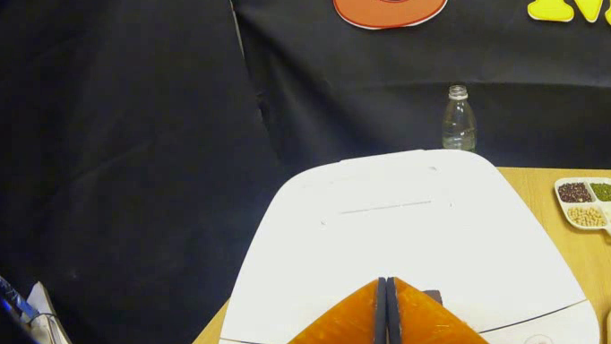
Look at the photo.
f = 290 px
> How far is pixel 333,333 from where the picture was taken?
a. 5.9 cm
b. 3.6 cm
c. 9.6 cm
c
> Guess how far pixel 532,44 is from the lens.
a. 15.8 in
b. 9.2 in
a
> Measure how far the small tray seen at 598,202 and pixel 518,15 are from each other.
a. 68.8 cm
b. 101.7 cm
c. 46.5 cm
c
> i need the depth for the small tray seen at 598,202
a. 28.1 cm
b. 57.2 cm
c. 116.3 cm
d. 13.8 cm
a
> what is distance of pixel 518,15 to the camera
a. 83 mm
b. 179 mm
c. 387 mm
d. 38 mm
c
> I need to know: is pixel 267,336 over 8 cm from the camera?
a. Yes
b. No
a
